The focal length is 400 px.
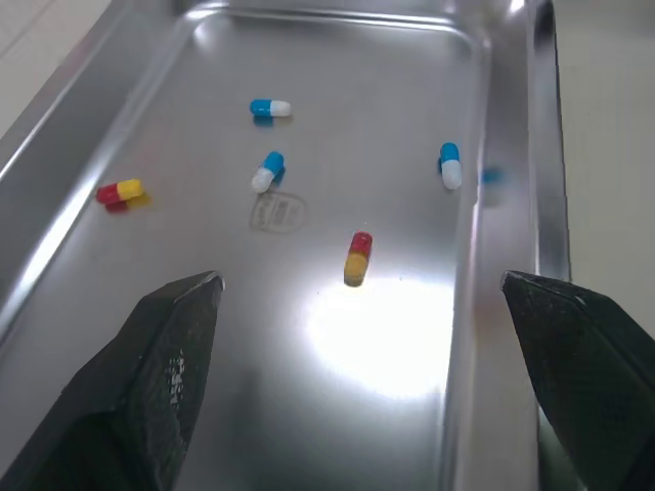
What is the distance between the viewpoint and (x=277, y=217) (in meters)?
0.164

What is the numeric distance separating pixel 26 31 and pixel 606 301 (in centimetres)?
32.5

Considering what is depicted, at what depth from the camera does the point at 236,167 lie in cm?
17.9

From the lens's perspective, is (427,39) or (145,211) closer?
(145,211)

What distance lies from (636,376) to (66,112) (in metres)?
0.208

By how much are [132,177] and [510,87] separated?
17.1 centimetres

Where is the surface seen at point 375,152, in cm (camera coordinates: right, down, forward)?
(2.0, -4.1, 17.7)

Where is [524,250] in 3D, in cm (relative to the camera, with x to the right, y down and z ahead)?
(6.3, 0.1, 13.0)

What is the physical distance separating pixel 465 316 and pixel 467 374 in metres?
0.020

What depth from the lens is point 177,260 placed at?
158mm

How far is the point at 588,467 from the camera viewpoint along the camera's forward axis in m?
0.069

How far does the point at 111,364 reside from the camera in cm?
6.0

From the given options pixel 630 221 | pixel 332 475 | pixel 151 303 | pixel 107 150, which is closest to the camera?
pixel 151 303

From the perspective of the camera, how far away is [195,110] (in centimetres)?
19.9

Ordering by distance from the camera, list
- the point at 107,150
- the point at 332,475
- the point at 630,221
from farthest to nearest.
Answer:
1. the point at 107,150
2. the point at 630,221
3. the point at 332,475

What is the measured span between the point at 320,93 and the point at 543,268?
13.2 cm

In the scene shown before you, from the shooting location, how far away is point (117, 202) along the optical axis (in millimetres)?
168

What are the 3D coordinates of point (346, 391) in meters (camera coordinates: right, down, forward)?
(0.005, 0.046, 0.129)

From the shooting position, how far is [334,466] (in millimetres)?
118

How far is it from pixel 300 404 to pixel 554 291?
0.083 metres

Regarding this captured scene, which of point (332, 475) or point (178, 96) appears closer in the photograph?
point (332, 475)

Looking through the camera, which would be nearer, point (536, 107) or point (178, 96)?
point (536, 107)

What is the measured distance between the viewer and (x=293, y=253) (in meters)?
0.155
